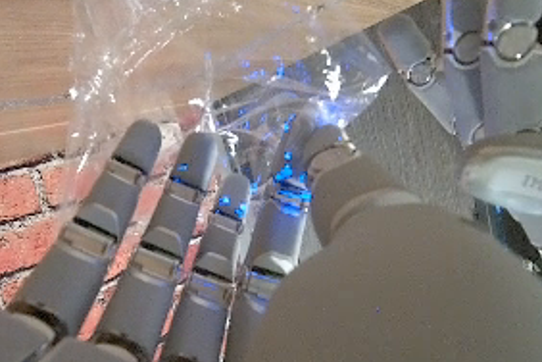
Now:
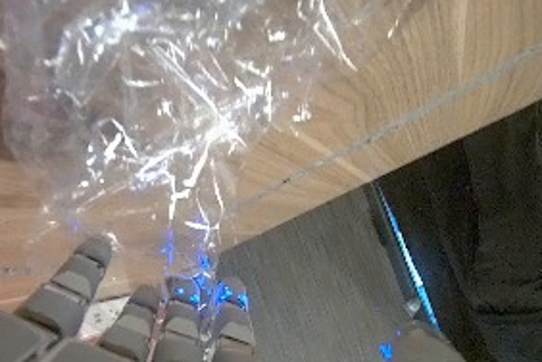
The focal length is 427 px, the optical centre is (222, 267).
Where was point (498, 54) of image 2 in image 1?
out of view
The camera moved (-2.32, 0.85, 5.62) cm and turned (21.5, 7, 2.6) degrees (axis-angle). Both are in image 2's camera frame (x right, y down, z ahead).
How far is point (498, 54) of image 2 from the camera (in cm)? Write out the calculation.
In image 1: out of view, so can't triangulate
Estimated depth ~ 28.3 cm
